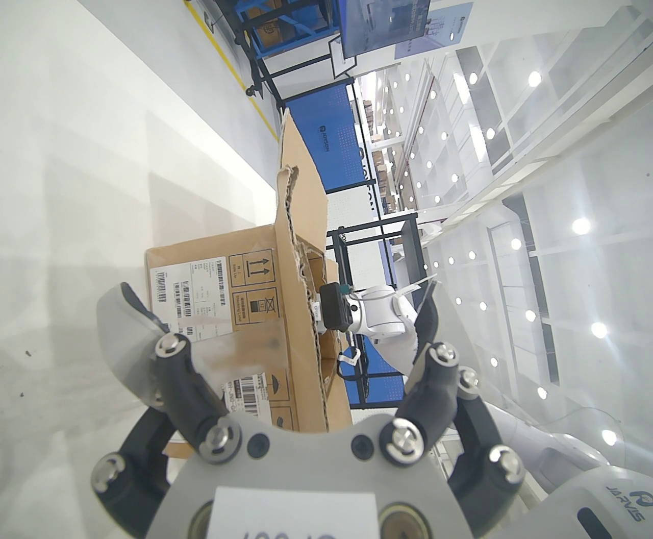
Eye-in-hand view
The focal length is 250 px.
Input: Which is more close to camera, the surface at [518, 271] or the surface at [412, 145]?
Output: the surface at [518, 271]
Input: How far does the camera sit from the surface at [482, 165]?
Output: 419 centimetres
Input: How far off is the surface at [406, 166] from whoever took this picture?
Output: 514 centimetres
Input: Depth-wise, which is further back, the surface at [278, 143] or the surface at [496, 265]?
Output: the surface at [496, 265]
Input: Give an estimate of the distance between the surface at [354, 154] and the surface at [406, 166].
Output: 250 centimetres
